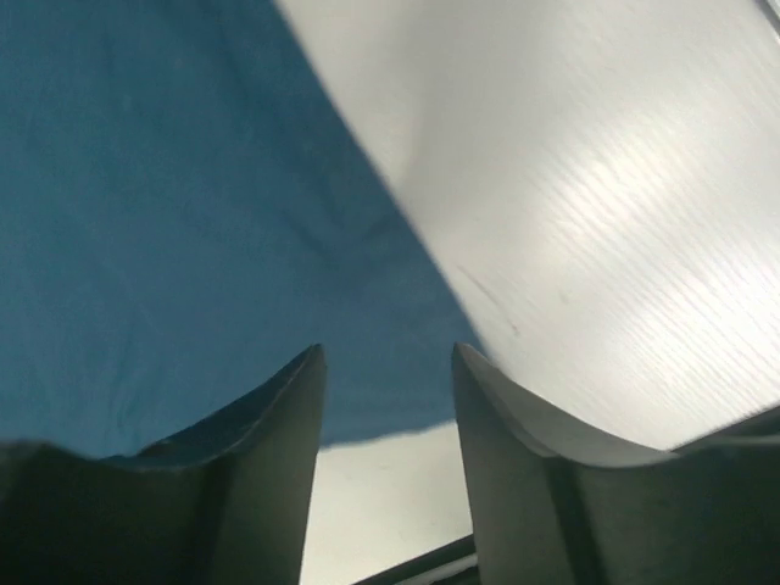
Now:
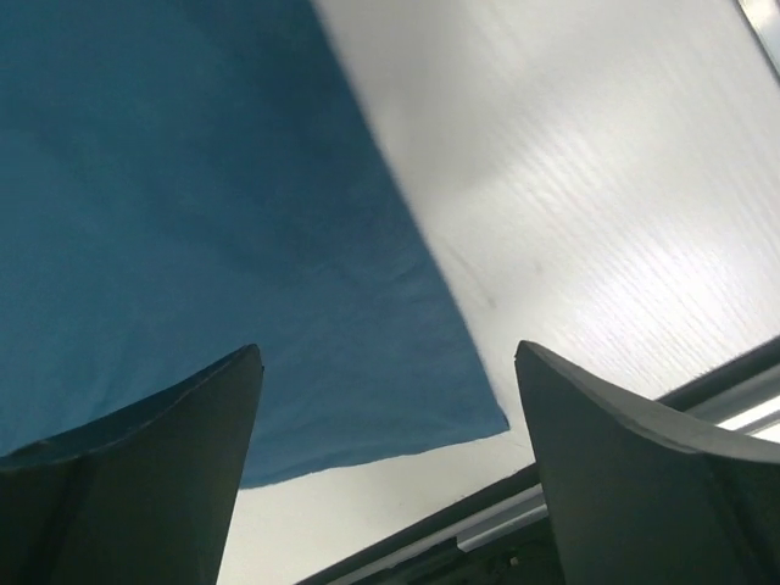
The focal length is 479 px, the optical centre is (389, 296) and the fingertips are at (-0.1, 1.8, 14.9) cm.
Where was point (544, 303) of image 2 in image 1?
[572, 332]
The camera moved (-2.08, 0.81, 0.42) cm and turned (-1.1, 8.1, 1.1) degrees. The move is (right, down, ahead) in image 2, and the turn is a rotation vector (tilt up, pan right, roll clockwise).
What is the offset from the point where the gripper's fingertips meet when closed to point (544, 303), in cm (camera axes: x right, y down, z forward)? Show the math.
Same point in image 1: (572, 332)
Lens distortion: small
Corrected for the turn = (572, 332) rotated by (1.1, -8.1, -1.1) degrees = (498, 319)
Disparity in x = 498 - 544 = -46 px
Pixels from centre = 498 - 389 = 109 px
Depth = (focal length · move right - pixels from centre · move ahead) / disparity = (479 · (-2.08) - 109 · 0.42) / (-46) = (-996.32 - 45.78) / (-46) = -1042.1 / (-46) = 22.7 cm
Right of the camera = (x - centre x) · depth / focal length = (544 - 389) · 22.7 / 479 = 7.3 cm
Down from the camera = (y - centre y) · depth / focal length = (303 - 296) · 22.7 / 479 = 0.3 cm
From the fingertips = (right, down, depth) - fingertips = (7.3, 0.3, 22.7) - (-0.1, 1.8, 14.9) = (7.4, -1.5, 7.8) cm
If I closed now, would that point be between the fingertips? no
